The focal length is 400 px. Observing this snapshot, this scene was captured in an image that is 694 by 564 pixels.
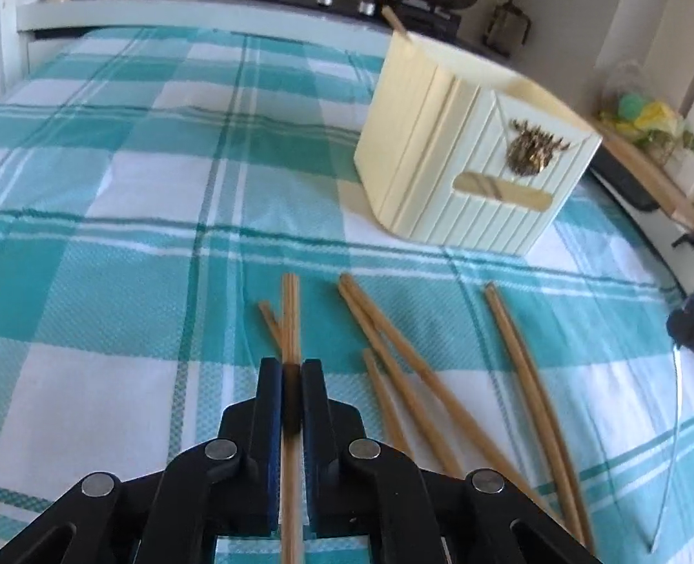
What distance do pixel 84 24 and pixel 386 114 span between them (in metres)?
0.58

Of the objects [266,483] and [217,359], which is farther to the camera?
[217,359]

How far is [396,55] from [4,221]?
0.30 meters

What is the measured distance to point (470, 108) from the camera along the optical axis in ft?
0.71

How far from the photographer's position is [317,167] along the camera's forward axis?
12.62 inches

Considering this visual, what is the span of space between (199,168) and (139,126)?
0.287ft

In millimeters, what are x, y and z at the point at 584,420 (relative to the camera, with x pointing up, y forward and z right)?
(-92, 223, 163)

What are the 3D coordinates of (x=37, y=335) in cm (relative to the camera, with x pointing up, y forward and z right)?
(-2.8, 15.0, -14.9)

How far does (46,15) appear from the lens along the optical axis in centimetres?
42.3

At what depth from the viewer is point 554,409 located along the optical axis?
22.1 centimetres

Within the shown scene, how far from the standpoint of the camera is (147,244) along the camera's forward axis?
8.33 inches

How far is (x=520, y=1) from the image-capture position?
97.5cm

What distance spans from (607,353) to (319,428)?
0.30 meters

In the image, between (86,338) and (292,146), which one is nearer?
(86,338)

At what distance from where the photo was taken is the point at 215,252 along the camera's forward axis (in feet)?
0.74

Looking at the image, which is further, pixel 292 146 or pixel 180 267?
pixel 292 146

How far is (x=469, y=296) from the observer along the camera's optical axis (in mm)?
265

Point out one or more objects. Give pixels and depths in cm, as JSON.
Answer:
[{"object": "cream ribbed utensil holder", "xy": [458, 152], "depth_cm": 23.7}, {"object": "teal-and-white checked tablecloth", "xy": [33, 243], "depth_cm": 18.3}]
